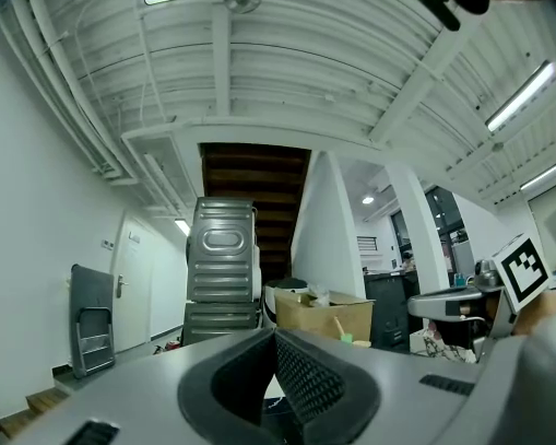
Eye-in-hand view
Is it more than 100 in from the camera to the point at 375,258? Yes
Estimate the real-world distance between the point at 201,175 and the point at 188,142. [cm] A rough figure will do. 51 cm
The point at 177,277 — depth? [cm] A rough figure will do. 369 cm
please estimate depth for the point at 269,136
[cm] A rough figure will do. 158 cm
